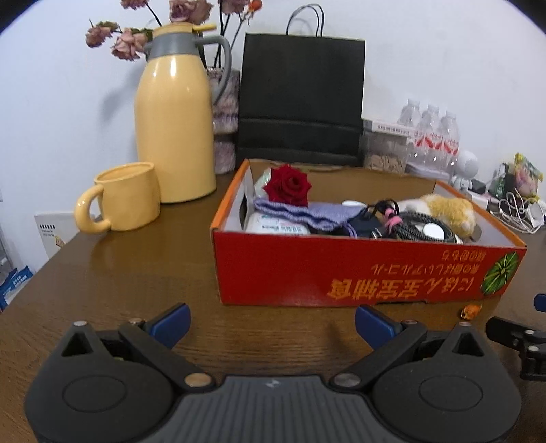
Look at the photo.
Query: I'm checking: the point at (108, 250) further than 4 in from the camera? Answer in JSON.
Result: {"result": true}
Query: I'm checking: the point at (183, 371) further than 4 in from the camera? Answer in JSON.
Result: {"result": false}
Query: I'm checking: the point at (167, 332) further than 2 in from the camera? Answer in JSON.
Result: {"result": true}
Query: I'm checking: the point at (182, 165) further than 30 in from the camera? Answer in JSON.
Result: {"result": false}
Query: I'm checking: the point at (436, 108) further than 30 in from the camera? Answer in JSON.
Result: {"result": false}
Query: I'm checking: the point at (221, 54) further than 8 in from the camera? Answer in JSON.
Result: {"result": true}
